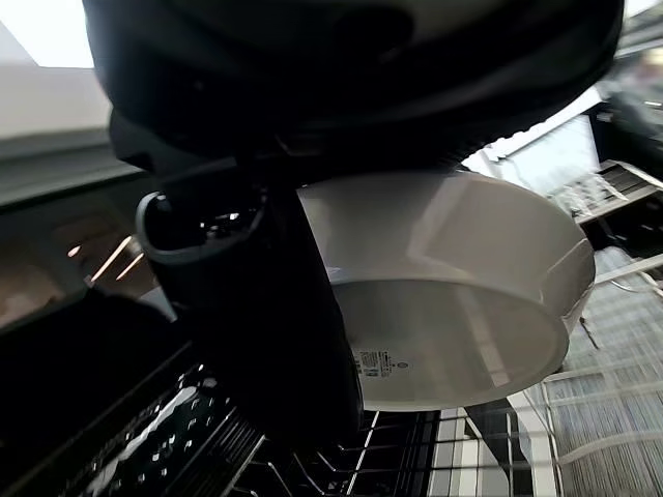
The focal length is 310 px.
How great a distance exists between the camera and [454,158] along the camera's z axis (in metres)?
0.077

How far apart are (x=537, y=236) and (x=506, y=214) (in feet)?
0.047

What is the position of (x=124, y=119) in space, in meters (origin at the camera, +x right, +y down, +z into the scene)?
(-0.036, -0.025, 0.056)

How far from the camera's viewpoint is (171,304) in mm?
70

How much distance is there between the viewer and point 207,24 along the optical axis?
0.042 meters

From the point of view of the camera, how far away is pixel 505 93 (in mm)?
52

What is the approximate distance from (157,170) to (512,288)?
9.7 centimetres

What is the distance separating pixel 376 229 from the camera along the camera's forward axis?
87 mm

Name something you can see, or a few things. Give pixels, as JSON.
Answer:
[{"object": "white dish", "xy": [456, 300]}, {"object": "dishwasher rack", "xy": [510, 437]}]

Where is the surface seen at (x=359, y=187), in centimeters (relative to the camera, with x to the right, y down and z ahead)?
(0.8, -2.0, 8.7)

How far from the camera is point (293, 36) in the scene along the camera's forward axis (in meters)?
0.043

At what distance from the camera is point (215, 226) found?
6.3cm

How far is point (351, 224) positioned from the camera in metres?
0.088

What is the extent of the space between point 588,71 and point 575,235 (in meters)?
0.072

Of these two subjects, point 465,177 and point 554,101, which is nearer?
point 554,101

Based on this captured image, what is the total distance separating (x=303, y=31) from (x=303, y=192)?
4.7 centimetres

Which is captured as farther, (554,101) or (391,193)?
(391,193)
